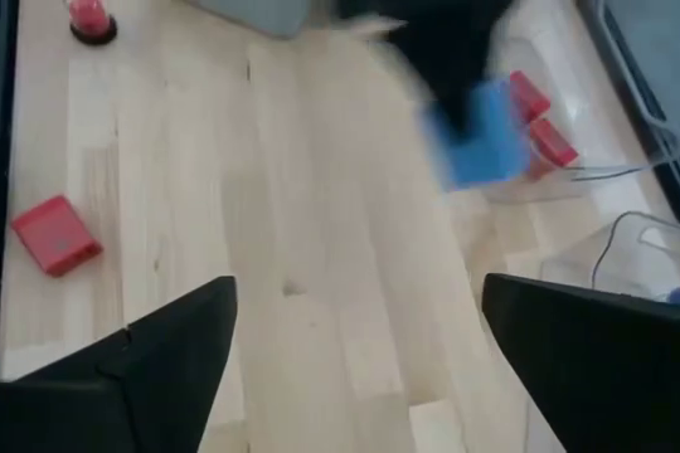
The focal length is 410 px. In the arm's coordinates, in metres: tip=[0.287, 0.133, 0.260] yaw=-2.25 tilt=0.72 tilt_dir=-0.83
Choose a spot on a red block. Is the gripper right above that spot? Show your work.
Red block: at (61, 244)
Spot straight below the gripper: (298, 351)
Gap right in the image ≈ -0.203 m
Gap up in the image ≈ 0.081 m
Image right, in the arm's axes = (cos(yaw), sin(yaw)) = (cos(-2.25), sin(-2.25)) = (-0.628, -0.778)
Image up, in the arm's axes = (-sin(yaw), cos(yaw)) = (0.778, -0.628)
Move = gap right × image right + gap up × image up = -0.203 × (-0.628, -0.778) + 0.081 × (0.778, -0.628) = (0.191, 0.107) m
New position = tip + move = (0.287, 0.133) + (0.191, 0.107) = (0.478, 0.240) m
Distance to move = √(0.191² + 0.107²) = 0.219 m
Lined up (within 0.02 m)? 0.219 ≥ 0.02, so no
